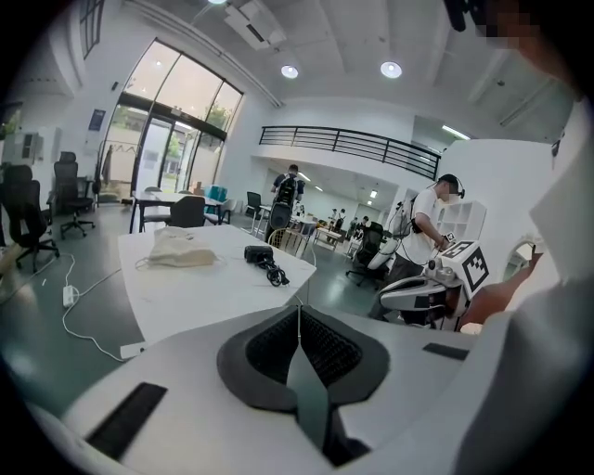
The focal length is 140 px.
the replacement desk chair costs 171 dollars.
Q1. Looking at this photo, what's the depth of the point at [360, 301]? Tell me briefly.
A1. 6.2 feet, roughly.

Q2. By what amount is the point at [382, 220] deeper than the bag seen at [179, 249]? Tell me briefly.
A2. 17.6 feet behind.

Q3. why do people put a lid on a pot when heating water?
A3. a lid traps the heat so the water boils faster.

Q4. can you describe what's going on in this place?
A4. it's a bright, high-ceilinged workspace with white tables, black office chairs and big windows on the left. a person in a white top and dark cap stands at the right by some equipment, and more people are further back. a balcony with a black railing runs above the back of the room.

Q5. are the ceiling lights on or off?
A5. switched on

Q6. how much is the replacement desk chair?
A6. the replacement desk chair costs 171 dollars.

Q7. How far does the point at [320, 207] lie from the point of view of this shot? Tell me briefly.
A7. Roughly 20.5 feet from the viewpoint.

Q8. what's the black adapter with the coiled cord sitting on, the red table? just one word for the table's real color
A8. white

